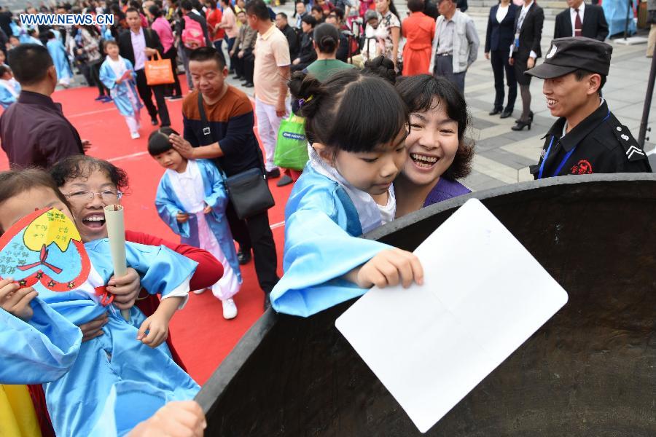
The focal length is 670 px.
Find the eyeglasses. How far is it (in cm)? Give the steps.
Pixel: (91, 195)
Edge pixels: (64, 195), (122, 195)
Size in the image = 122 − 64 = 58 px
Actual size ≈ 13.0 cm
Distance = focal length × actual size / size in the image = 670 × 13.0 / 58 = 150.2 cm
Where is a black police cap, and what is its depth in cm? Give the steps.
Pixel: (574, 57)
Edge pixels: (524, 71), (612, 50)
Size in the image = √((612 − 524)² + (71 − 50)²) = 90 px
Actual size ≈ 24.0 cm
Distance = focal length × actual size / size in the image = 670 × 24.0 / 90 = 178.7 cm
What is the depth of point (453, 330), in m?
1.088
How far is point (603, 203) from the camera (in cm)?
141.0
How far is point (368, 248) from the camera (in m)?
1.111
